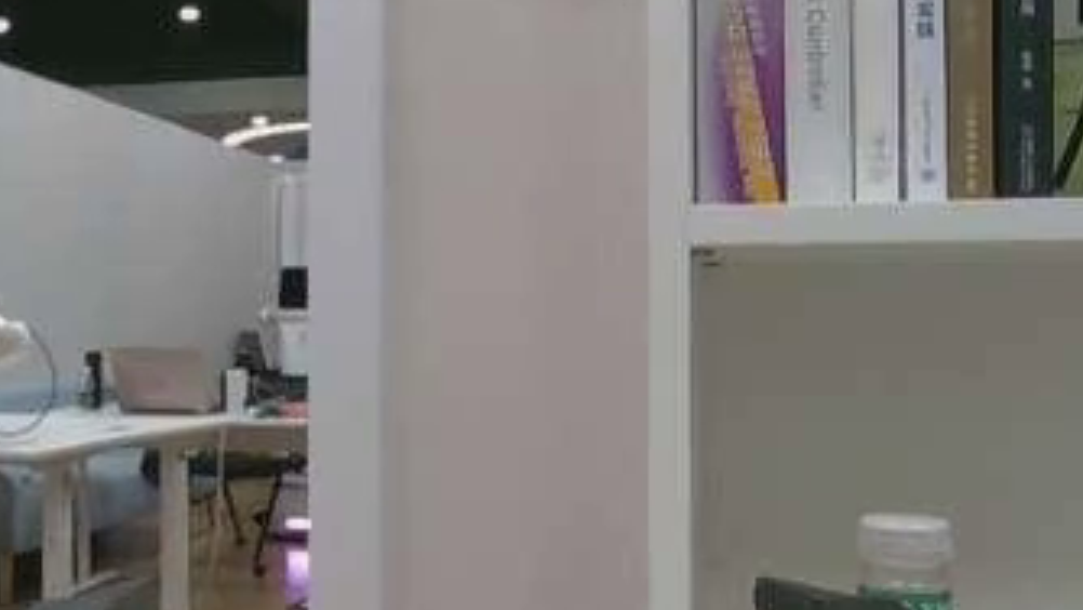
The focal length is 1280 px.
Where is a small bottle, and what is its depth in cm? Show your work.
Pixel: (903, 549)
Edges: (860, 575), (948, 575)
Span in pixels = 948 - 860 = 88 px
Actual span ≈ 3.8 cm
Depth = focal length · actual span / span in pixels = 1280 · 3.8 / 88 = 55.3 cm
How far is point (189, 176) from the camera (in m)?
6.360
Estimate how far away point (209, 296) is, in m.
6.423
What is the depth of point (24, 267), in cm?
511.0
